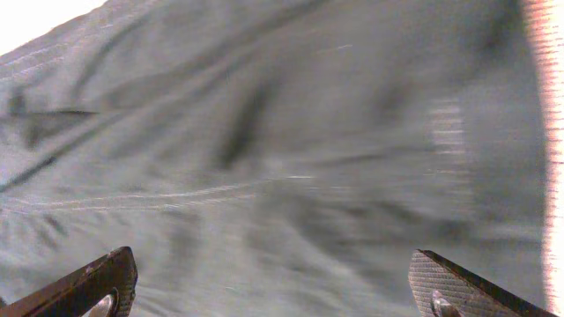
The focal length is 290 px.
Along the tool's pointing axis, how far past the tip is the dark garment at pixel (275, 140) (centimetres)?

5.8

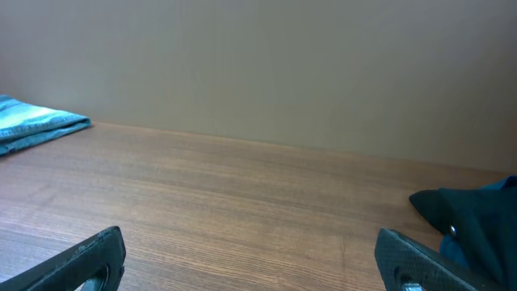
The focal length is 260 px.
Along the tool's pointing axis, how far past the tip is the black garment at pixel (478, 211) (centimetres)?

18.0

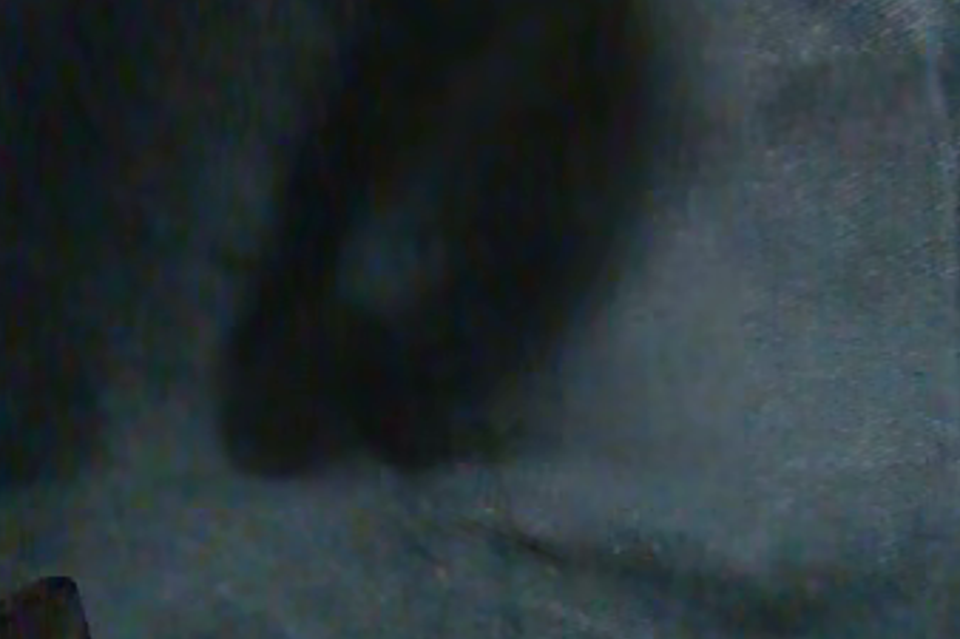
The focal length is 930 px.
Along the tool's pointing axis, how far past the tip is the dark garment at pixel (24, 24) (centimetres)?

4.3

